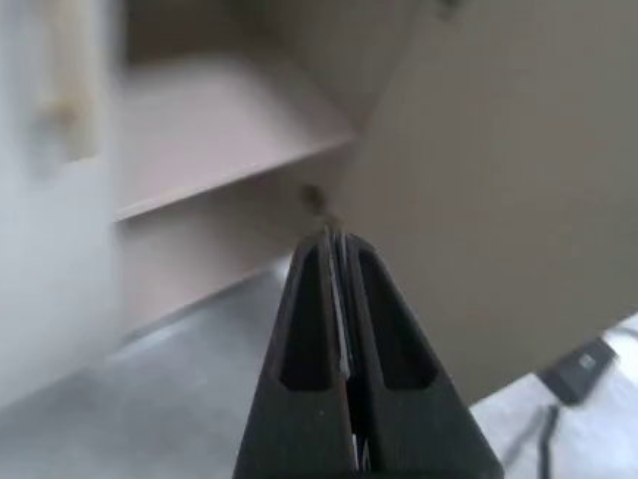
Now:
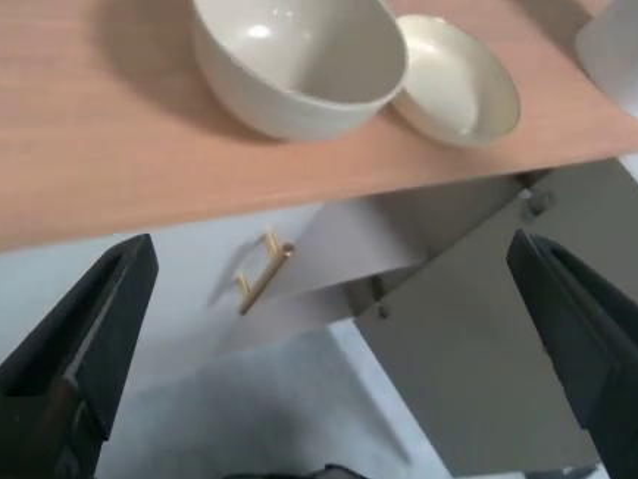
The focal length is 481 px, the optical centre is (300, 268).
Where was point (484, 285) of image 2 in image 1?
[424, 132]
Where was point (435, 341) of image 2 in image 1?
[393, 233]
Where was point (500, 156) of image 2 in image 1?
out of view
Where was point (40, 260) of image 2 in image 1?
out of view
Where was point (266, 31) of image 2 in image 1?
out of view
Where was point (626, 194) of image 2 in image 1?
out of view
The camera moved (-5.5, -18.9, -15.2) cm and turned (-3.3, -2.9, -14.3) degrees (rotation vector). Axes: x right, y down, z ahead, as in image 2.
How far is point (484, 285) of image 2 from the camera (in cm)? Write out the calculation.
Same point in image 1: (424, 132)
Lens distortion: small
With the camera's turn undone = (424, 132) rotated by (3.3, 2.9, 14.3) degrees = (487, 139)
Parallax in y = 139 - 285 = -146 px
Pixels from centre = 139 - 268 = -129 px
Depth = (focal length × move down - pixels from centre × move ahead) / parallax = (481 × (-18.9) - (-129) × (-15.2)) / (-146) = (-9090.9 - 1960.8) / (-146) = -11051.7 / (-146) = 75.7 cm
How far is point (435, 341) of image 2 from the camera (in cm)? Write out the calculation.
Same point in image 1: (393, 233)
Lens distortion: small
With the camera's turn undone = (393, 233) rotated by (3.3, 2.9, 14.3) degrees = (428, 232)
Parallax in y = 232 - 341 = -109 px
Pixels from centre = 232 - 268 = -36 px
Depth = (focal length × move down - pixels from centre × move ahead) / parallax = (481 × (-18.9) - (-36) × (-15.2)) / (-109) = (-9090.9 - 547.2) / (-109) = -9638.1 / (-109) = 88.4 cm
